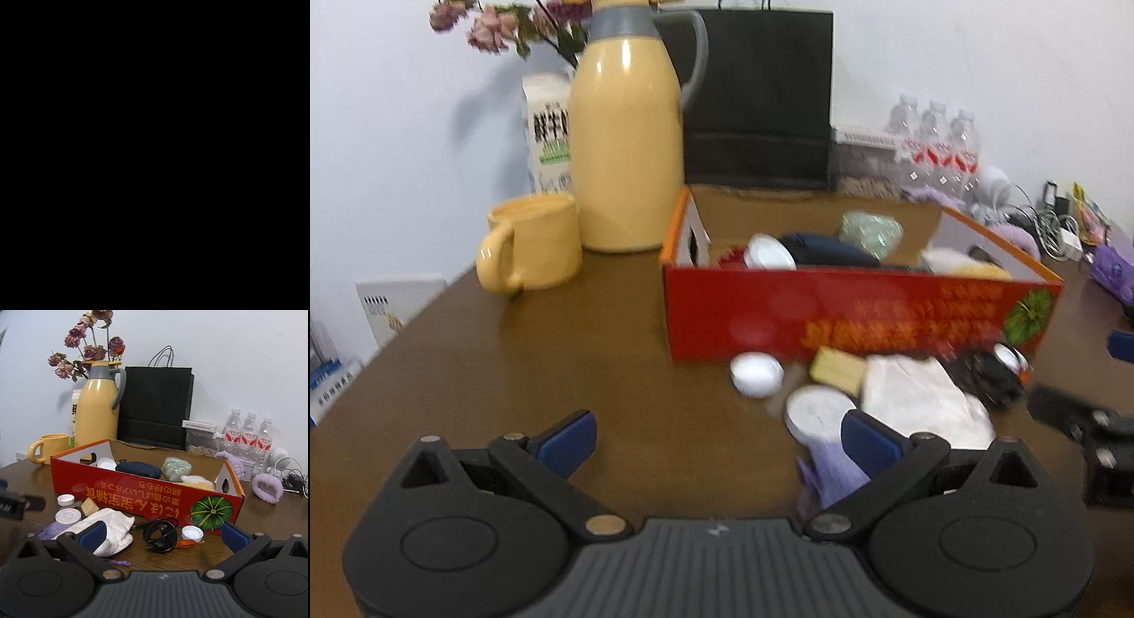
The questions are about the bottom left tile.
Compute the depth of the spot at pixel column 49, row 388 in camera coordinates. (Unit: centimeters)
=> 82.0 centimeters
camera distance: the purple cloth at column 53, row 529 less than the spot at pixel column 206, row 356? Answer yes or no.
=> yes
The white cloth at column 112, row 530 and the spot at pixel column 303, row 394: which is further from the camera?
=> the spot at pixel column 303, row 394
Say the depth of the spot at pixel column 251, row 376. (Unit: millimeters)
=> 528 millimeters
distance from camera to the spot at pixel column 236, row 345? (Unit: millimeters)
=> 511 millimeters
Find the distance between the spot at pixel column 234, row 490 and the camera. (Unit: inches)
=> 10.1 inches
